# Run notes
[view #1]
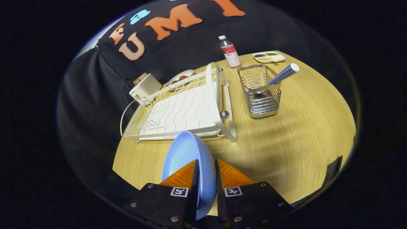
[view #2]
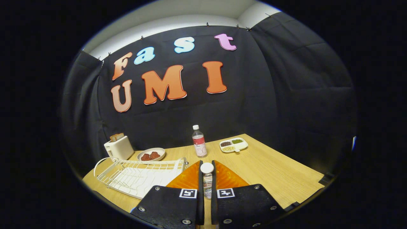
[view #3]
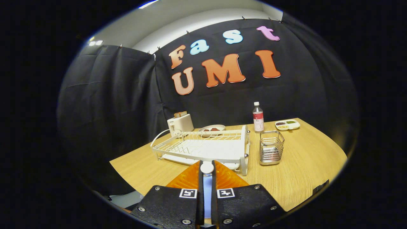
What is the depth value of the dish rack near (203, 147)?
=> 47.5 cm
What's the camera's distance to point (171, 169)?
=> 33.7 cm
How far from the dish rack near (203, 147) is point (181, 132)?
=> 18.9 cm
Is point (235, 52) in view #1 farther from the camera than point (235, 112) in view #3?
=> no
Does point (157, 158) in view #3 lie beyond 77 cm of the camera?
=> no
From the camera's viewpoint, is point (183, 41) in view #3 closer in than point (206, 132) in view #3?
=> no
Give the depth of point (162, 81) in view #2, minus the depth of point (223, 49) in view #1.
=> 34.4 cm
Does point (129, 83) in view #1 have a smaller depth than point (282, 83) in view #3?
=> no
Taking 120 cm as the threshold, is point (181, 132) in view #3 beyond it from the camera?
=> no
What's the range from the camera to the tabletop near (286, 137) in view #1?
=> 16.3 cm
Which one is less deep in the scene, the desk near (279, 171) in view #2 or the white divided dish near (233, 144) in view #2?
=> the desk
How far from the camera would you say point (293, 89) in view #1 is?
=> 20.7 cm
